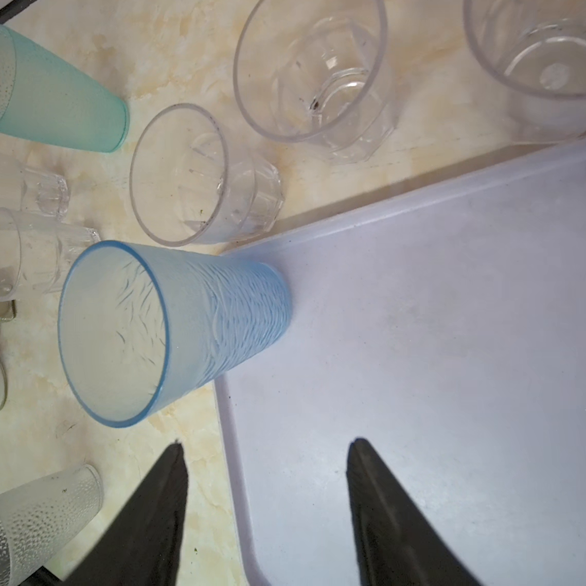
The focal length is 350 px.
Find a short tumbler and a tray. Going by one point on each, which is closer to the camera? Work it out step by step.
Short tumbler: pixel (168, 317), depth ≈ 14.7 cm
Tray: pixel (532, 327), depth ≈ 19.5 cm
Comparison: 14.7 < 19.5
Answer: short tumbler
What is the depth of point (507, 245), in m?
0.202
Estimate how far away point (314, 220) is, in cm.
26.7
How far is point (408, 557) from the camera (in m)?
0.058
